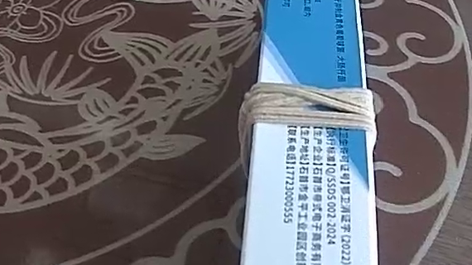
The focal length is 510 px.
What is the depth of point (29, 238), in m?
0.127
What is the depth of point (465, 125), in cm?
15.1
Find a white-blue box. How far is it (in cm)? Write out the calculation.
Location: (308, 232)
Edge pixels: (243, 232), (377, 239)
Apparent span = sqrt((377 - 243)^2 + (239 - 232)^2) = 134 px
Physical span: about 2.2 cm
Depth = focal length * physical span / apparent span = 510 * 2.2 / 134 = 8.4 cm
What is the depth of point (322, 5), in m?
0.116
